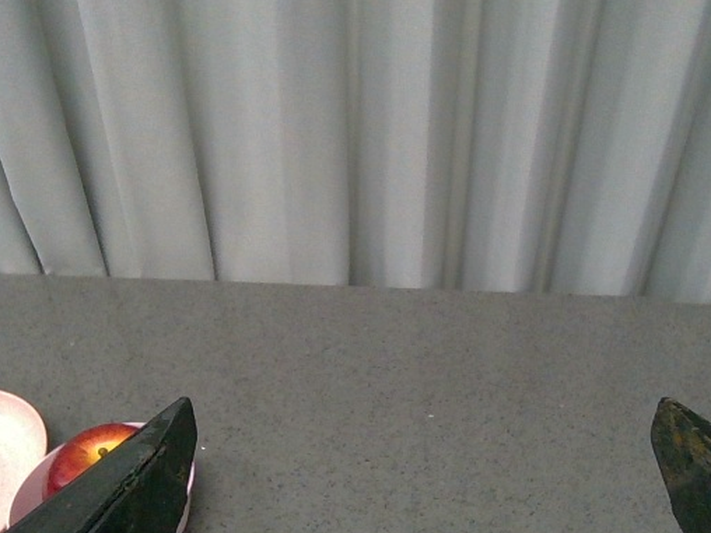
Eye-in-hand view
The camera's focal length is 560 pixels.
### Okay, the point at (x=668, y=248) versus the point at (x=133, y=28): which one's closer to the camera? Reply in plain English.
Going with the point at (x=133, y=28).

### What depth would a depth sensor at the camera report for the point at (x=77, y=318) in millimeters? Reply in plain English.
It's roughly 657 millimeters from the lens.

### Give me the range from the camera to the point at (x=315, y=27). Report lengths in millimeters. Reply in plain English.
Its depth is about 568 millimeters.

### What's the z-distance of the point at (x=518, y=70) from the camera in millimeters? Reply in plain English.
The depth is 601 millimeters.

